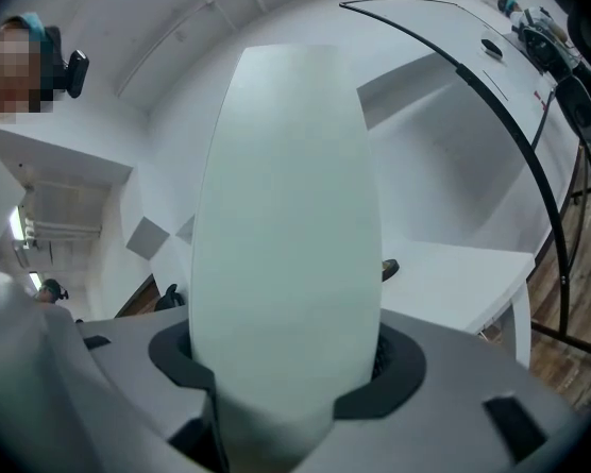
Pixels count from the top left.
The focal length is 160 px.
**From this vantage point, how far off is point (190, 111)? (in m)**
0.929

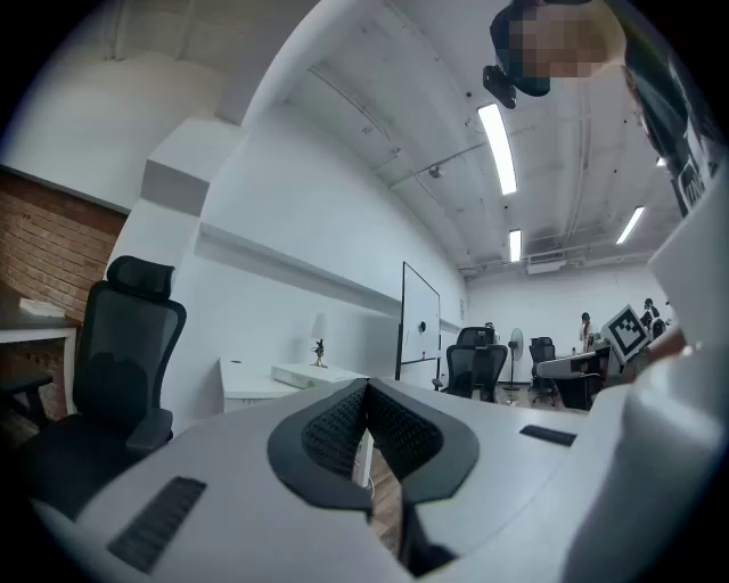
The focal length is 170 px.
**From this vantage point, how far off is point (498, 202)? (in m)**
2.619

